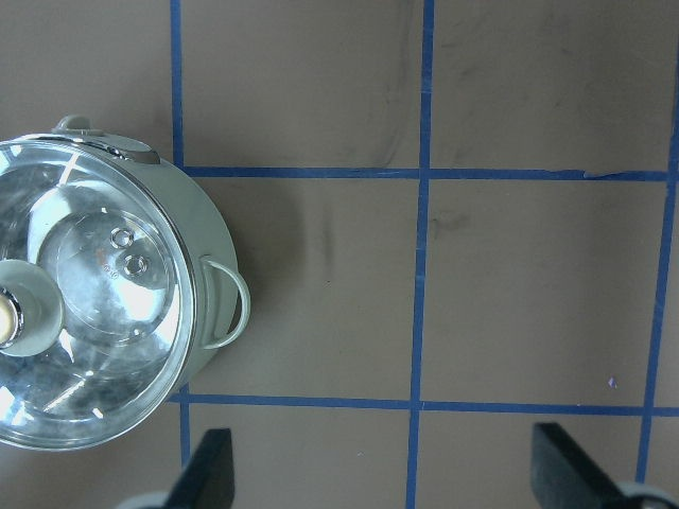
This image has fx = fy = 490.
Question: how much left or right till im lined up with the lid
a. left by 236mm b. right by 236mm
Answer: a

Question: How far does the hand have to reach forward to get level with the lid?
a. 291mm b. 134mm
Answer: a

Question: What is the vertical displacement of the lid from the gripper axis in the gripper frame?
Answer: Up by 3mm

